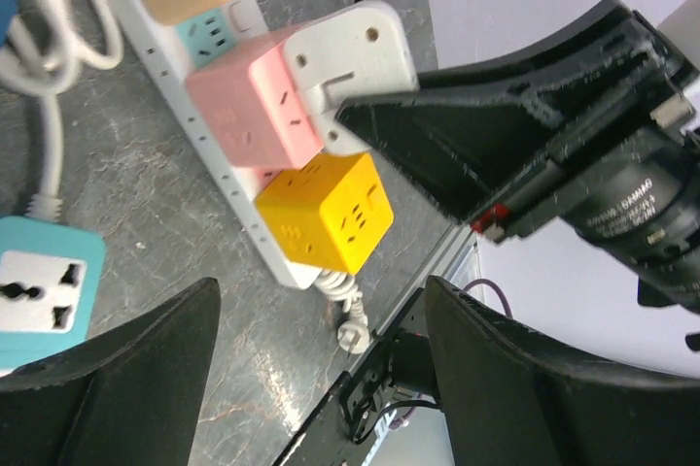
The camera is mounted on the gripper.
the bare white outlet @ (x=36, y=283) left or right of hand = Left
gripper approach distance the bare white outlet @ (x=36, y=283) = 0.7 in
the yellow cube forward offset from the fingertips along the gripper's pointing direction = 3.3 in
